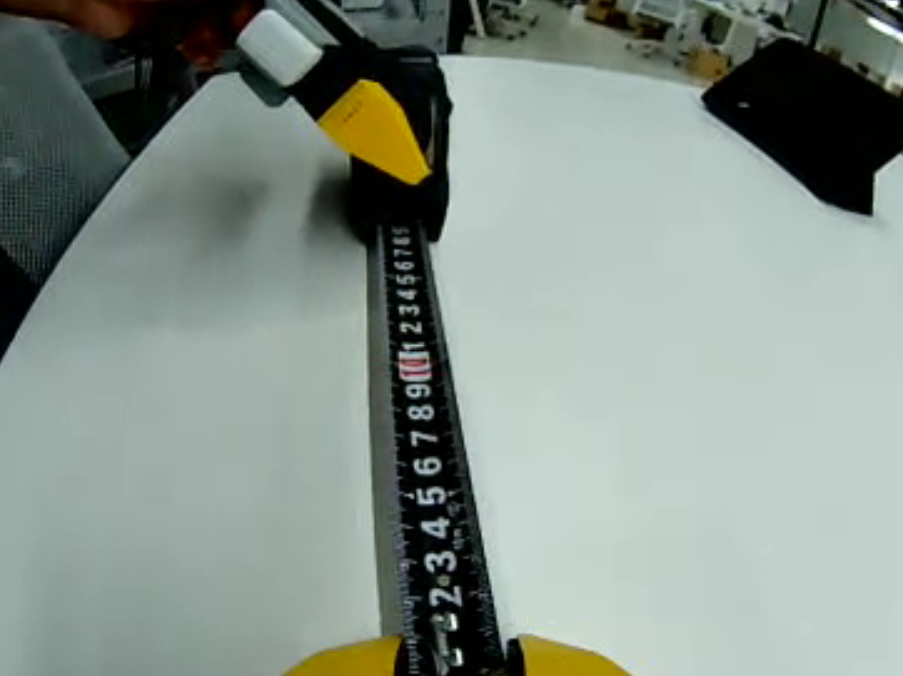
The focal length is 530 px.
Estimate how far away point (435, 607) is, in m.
0.118
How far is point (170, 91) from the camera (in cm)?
89.2
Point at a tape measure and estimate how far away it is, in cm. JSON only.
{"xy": [430, 522], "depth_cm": 14.0}
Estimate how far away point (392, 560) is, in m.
0.136
